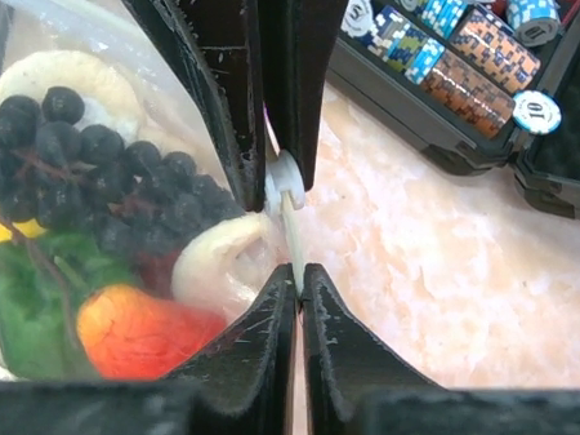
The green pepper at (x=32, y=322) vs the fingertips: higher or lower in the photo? lower
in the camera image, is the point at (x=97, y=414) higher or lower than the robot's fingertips lower
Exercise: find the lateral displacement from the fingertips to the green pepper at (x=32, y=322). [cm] left by 11.4 cm
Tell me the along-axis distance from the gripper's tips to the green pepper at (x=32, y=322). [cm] 3.0 cm
